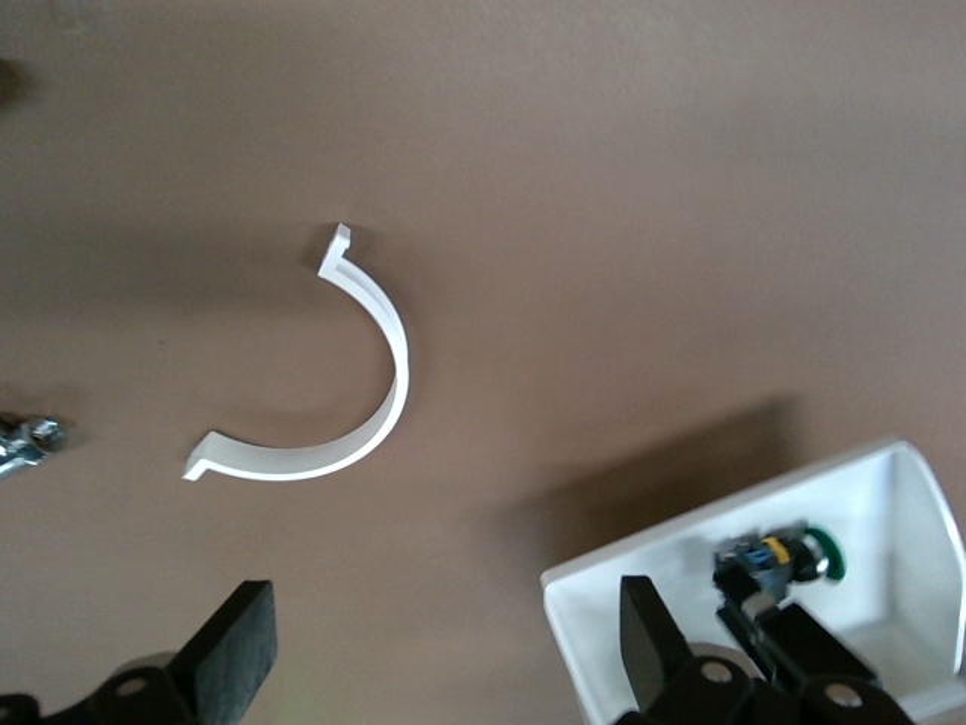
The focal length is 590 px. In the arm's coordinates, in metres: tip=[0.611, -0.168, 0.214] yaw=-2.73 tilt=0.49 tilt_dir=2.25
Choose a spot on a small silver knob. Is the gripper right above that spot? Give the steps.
Small silver knob: at (27, 441)
Going straight down, the gripper lands at: (415, 279)
Offset right in the picture ~ -0.244 m
Offset up in the picture ~ -0.080 m
Picture right, in the arm's axes = (cos(yaw), sin(yaw)) = (cos(-2.73), sin(-2.73)) = (-0.916, -0.400)
Picture up, in the arm's axes = (-sin(yaw), cos(yaw)) = (0.400, -0.916)
Move = offset right * picture right + offset up * picture up = -0.244 * (-0.916, -0.400) + (-0.080) * (0.400, -0.916) = (0.192, 0.171) m
Goal = tip + move = (0.611, -0.168) + (0.192, 0.171) = (0.803, 0.003) m
Distance to move = sqrt(0.192**2 + 0.171**2) = 0.257 m
Lined up (within 0.02 m)? 0.257 >= 0.02, so no
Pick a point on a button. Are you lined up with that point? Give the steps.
Button: at (800, 558)
Going straight down, the gripper lands at: (415, 279)
Offset right in the picture ~ 0.255 m
Offset up in the picture ~ -0.200 m
Picture right, in the arm's axes = (cos(yaw), sin(yaw)) = (cos(-2.73), sin(-2.73)) = (-0.916, -0.400)
Picture up, in the arm's axes = (-sin(yaw), cos(yaw)) = (0.400, -0.916)
Move = offset right * picture right + offset up * picture up = 0.255 * (-0.916, -0.400) + (-0.200) * (0.400, -0.916) = (-0.314, 0.081) m
Goal = tip + move = (0.611, -0.168) + (-0.314, 0.081) = (0.297, -0.087) m
Distance to move = sqrt((-0.314)**2 + 0.081**2) = 0.324 m
Lined up (within 0.02 m)? 0.324 >= 0.02, so no
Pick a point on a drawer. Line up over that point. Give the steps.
Drawer: at (906, 500)
Going straight down, the gripper lands at: (415, 279)
Offset right in the picture ~ 0.324 m
Offset up in the picture ~ -0.157 m
Picture right, in the arm's axes = (cos(yaw), sin(yaw)) = (cos(-2.73), sin(-2.73)) = (-0.916, -0.400)
Picture up, in the arm's axes = (-sin(yaw), cos(yaw)) = (0.400, -0.916)
Move = offset right * picture right + offset up * picture up = 0.324 * (-0.916, -0.400) + (-0.157) * (0.400, -0.916) = (-0.360, 0.014) m
Goal = tip + move = (0.611, -0.168) + (-0.360, 0.014) = (0.251, -0.154) m
Distance to move = sqrt((-0.360)**2 + 0.014**2) = 0.360 m
Lined up before the move (within 0.02 m)? 0.360 >= 0.02, so no
